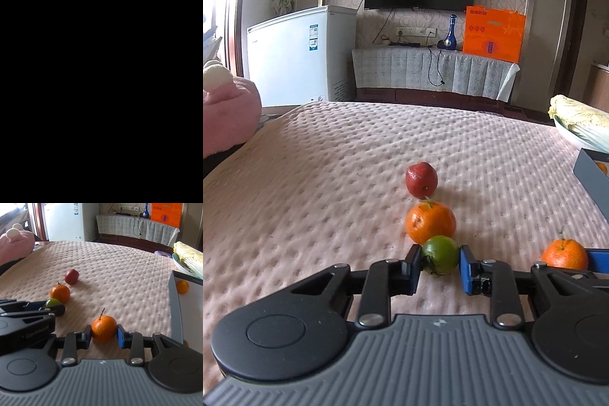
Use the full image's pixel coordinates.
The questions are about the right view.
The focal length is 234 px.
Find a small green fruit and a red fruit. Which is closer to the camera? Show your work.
Small green fruit: at (440, 257), depth ≈ 14.5 cm
Red fruit: at (421, 179), depth ≈ 22.3 cm
Depths: 14.5 < 22.3
Closer: small green fruit
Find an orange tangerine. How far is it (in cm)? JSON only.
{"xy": [430, 221], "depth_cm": 17.4}
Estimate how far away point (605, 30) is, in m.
2.105
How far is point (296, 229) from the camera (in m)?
0.183
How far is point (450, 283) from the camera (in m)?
0.165
